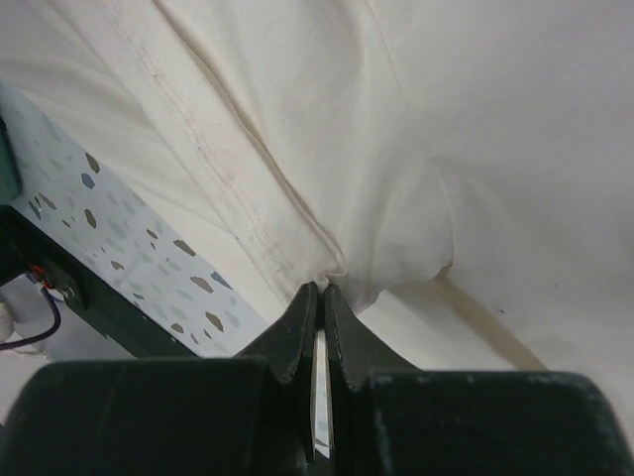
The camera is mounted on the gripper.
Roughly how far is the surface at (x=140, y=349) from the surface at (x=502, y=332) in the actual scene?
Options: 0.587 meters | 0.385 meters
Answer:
0.385 meters
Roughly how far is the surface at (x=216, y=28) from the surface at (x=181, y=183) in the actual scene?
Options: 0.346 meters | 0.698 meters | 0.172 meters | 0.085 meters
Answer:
0.085 meters
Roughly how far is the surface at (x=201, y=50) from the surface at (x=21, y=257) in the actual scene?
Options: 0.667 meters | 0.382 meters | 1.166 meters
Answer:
0.382 meters
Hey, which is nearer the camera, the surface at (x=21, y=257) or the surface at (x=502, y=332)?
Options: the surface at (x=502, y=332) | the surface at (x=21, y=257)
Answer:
the surface at (x=502, y=332)
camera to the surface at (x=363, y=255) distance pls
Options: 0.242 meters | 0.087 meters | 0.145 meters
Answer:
0.145 meters
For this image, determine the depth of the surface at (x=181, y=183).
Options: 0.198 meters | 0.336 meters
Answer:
0.198 meters
